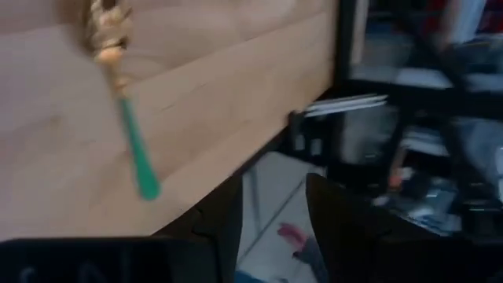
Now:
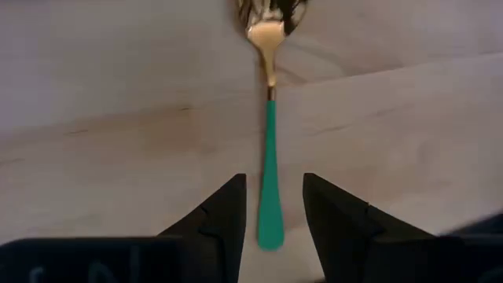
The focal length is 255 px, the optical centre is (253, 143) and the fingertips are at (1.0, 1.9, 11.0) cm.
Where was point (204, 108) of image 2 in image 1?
[72, 114]
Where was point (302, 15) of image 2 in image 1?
[131, 35]
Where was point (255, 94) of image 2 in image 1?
[108, 96]
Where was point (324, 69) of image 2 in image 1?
[154, 68]
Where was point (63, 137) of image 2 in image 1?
out of view
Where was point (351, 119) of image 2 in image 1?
[180, 96]
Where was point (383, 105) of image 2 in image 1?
[198, 83]
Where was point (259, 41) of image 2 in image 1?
[105, 59]
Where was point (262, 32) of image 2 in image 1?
[105, 53]
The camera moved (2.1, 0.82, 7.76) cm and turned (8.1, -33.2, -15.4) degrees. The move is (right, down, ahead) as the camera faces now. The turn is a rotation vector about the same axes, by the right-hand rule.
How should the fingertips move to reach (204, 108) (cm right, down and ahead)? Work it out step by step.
Same point in image 1: (72, 114)
Lens distortion: small
Corrected for the turn = (72, 114) rotated by (-8.1, 33.2, 15.4) degrees = (250, 132)
Disparity in x = 250 - 204 = 46 px
Pixels from centre = 250 - 253 = -3 px
Depth = (focal length × move right - pixels from centre × move ahead) / disparity = (255 × 2.1 - (-3) × 7.76) / 46 = (535.5 - (-23.28)) / 46 = 558.78 / 46 = 12.1 cm
Right of the camera = (x - centre x) × depth / focal length = (204 - 253) × 12.1 / 255 = -2.3 cm
Down from the camera = (y - centre y) × depth / focal length = (108 - 143) × 12.1 / 255 = -1.7 cm
Offset = (right, down, depth) - fingertips = (-2.3, -1.7, 12.1) - (1.0, 1.9, 11.0) = (-3.3, -3.6, 1.1) cm
Between the fingers? no
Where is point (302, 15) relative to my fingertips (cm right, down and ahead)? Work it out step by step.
Same point in image 1: (131, 35)
Lens distortion: small
Corrected for the turn = (131, 35) rotated by (-8.1, 33.2, 15.4) degrees = (312, 75)
Disparity in y = 75 - 15 = 60 px
Pixels from centre = 75 - 143 = -68 px
Depth = (focal length × move down - pixels from centre × move ahead) / disparity = (255 × 0.82 - (-68) × 7.76) / 60 = (209.1 - (-527.68)) / 60 = 736.78 / 60 = 12.3 cm
Right of the camera = (x - centre x) × depth / focal length = (302 - 253) × 12.3 / 255 = 2.4 cm
Down from the camera = (y - centre y) × depth / focal length = (15 - 143) × 12.3 / 255 = -6.2 cm
Offset = (right, down, depth) - fingertips = (2.4, -6.2, 12.3) - (1.0, 1.9, 11.0) = (1.4, -8.1, 1.3) cm
Between the fingers? no
